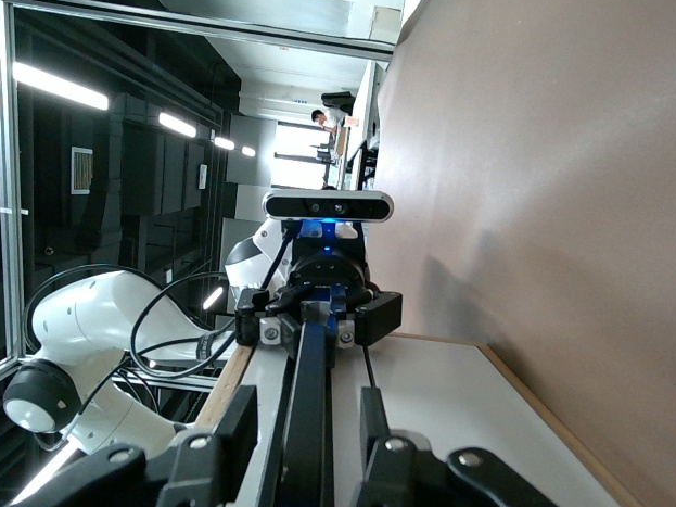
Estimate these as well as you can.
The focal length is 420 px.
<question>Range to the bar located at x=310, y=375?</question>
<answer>0.194m</answer>
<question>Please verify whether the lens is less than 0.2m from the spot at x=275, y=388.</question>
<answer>no</answer>
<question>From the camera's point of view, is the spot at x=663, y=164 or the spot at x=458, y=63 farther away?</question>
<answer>the spot at x=458, y=63</answer>
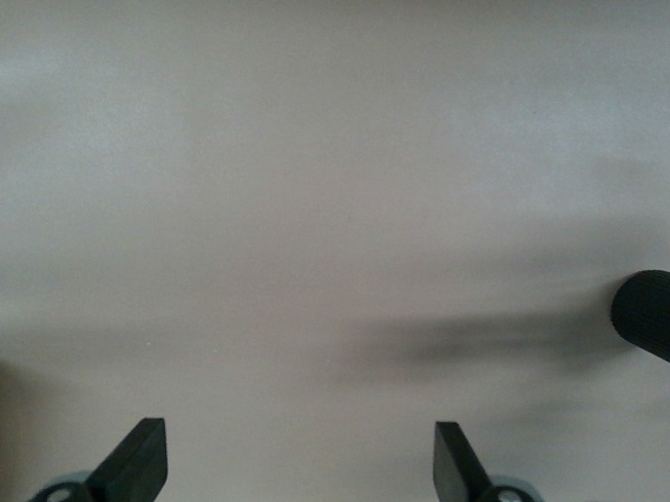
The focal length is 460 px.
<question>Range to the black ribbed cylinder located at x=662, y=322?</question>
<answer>0.480m</answer>
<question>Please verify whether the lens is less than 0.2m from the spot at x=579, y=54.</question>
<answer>no</answer>
